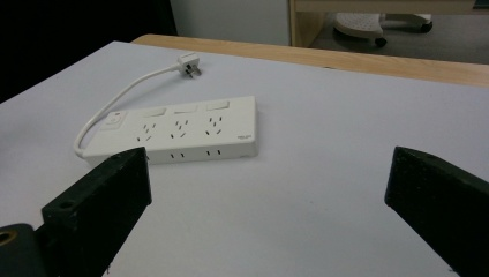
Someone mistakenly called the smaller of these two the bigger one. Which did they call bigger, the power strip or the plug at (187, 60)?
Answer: the plug
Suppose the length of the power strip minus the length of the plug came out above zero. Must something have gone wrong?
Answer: no
